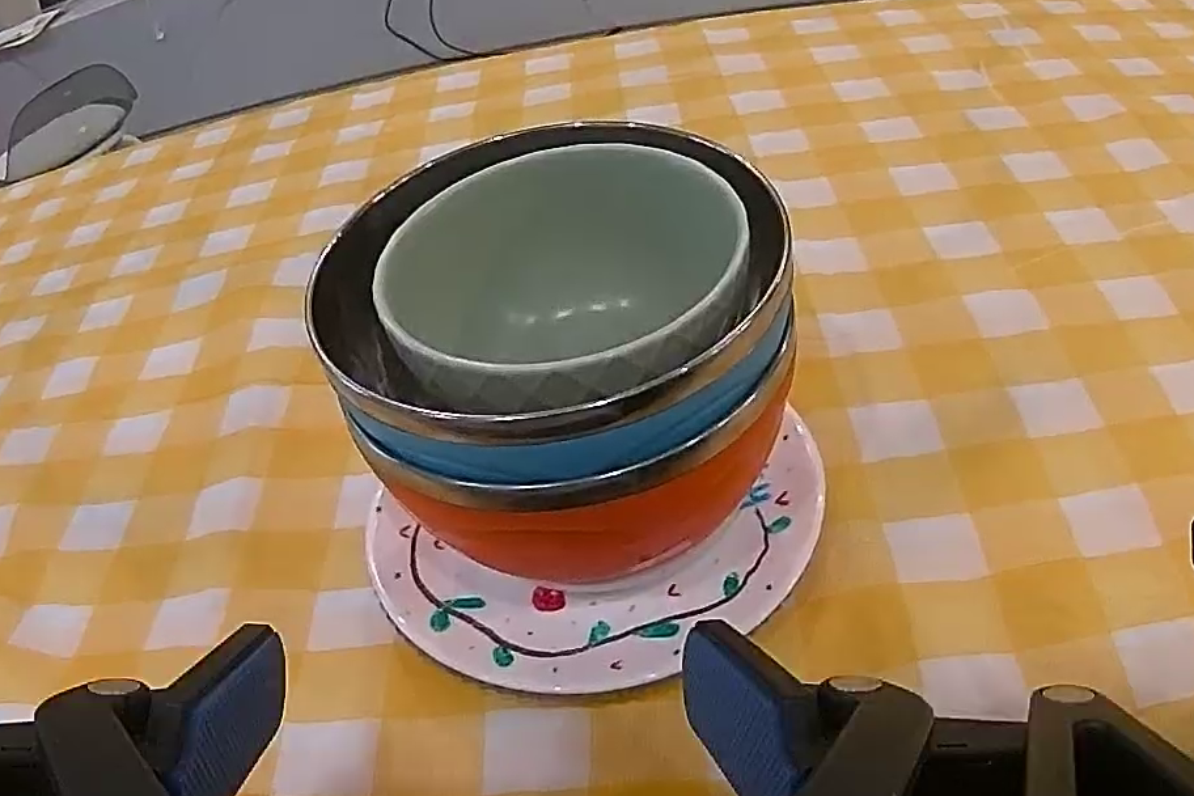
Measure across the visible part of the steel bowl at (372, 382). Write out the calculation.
Physical span ≈ 12.0 cm
Edges: (311, 342), (788, 223)
Span in pixels = √((788 − 311)² + (342 − 223)²) = 492 px
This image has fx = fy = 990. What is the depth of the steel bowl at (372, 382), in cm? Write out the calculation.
Distance from the camera = focal length × physical span ÷ span in pixels = 990 × 12.0 ÷ 492 = 24.1 cm
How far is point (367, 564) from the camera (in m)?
0.325
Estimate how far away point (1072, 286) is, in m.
0.347
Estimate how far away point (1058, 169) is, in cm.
41.0
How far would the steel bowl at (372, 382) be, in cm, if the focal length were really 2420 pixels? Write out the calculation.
Distance from the camera = focal length × physical span ÷ span in pixels = 2420 × 12.0 ÷ 492 = 59.0 cm
